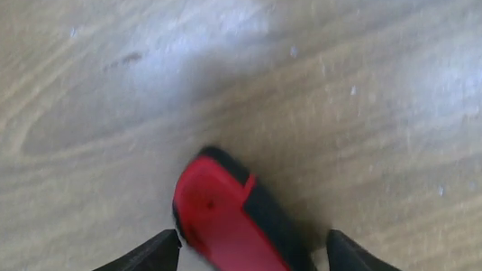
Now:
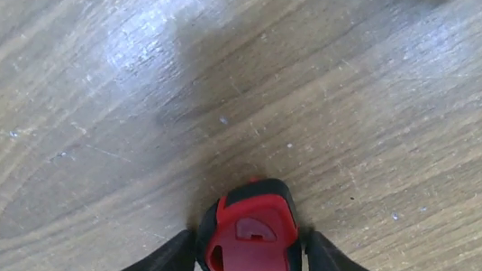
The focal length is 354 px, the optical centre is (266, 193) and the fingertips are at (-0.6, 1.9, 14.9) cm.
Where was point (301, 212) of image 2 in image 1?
[347, 171]
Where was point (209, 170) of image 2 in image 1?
[265, 106]
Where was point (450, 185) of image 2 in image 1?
out of view
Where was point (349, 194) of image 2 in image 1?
[400, 157]
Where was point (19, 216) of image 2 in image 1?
[52, 129]
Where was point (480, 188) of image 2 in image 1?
out of view
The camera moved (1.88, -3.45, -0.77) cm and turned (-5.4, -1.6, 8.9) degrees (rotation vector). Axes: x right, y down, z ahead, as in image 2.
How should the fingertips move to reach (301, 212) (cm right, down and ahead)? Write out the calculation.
In image 1: (347, 171)
Lens distortion: small
With the camera's turn undone = (347, 171) rotated by (5.4, 1.6, -8.9) degrees = (351, 124)
Shift in y = 124 - 212 = -88 px
Pixels from centre = 124 - 193 = -69 px
Depth = (focal length * move down - pixels from centre * move ahead) / shift = (354 * (-3.45) - (-69) * (-0.77)) / (-88) = (-1221.3 - 53.13) / (-88) = -1274.43 / (-88) = 14.5 cm
Right of the camera = (x - centre x) * depth / focal length = (301 - 266) * 14.5 / 354 = 1.4 cm
Down from the camera = (y - centre y) * depth / focal length = (212 - 193) * 14.5 / 354 = 0.8 cm
Offset = (right, down, depth) - fingertips = (1.4, 0.8, 14.5) - (-0.6, 1.9, 14.9) = (2.0, -1.1, -0.4) cm
Between the fingers? maybe
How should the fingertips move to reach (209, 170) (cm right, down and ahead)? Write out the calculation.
In image 1: (265, 106)
Lens distortion: small
With the camera's turn undone = (265, 106) rotated by (5.4, 1.6, -8.9) degrees = (259, 70)
Shift in y = 70 - 170 = -100 px
Pixels from centre = 70 - 193 = -123 px
Depth = (focal length * move down - pixels from centre * move ahead) / shift = (354 * (-3.45) - (-123) * (-0.77)) / (-100) = (-1221.3 - 94.71) / (-100) = -1316.01 / (-100) = 13.2 cm
Right of the camera = (x - centre x) * depth / focal length = (209 - 266) * 13.2 / 354 = -2.1 cm
Down from the camera = (y - centre y) * depth / focal length = (170 - 193) * 13.2 / 354 = -0.9 cm
Offset = (right, down, depth) - fingertips = (-2.1, -0.9, 13.2) - (-0.6, 1.9, 14.9) = (-1.5, -2.8, -1.7) cm
Between the fingers? no
